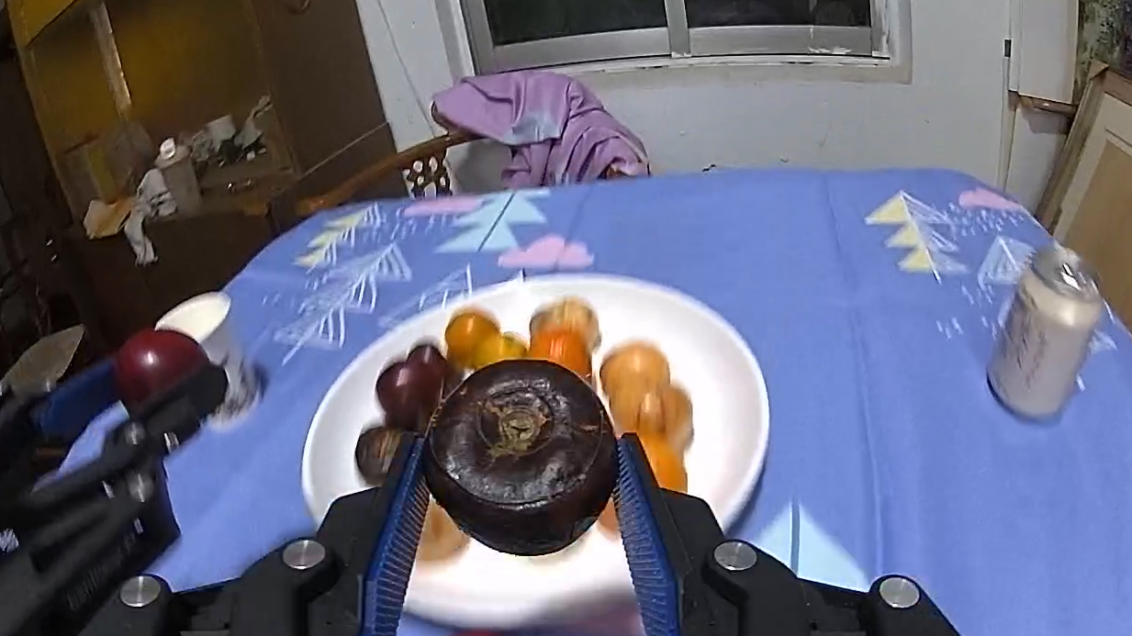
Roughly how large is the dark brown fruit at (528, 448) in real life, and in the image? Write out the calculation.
Real size ≈ 4.1 cm
Edge pixels: (466, 535), (580, 377)
Apparent size = √((580 - 466)² + (535 - 377)²) = 195 px
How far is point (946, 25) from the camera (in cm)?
92.7
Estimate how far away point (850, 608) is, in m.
0.064
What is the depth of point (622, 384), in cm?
29.3
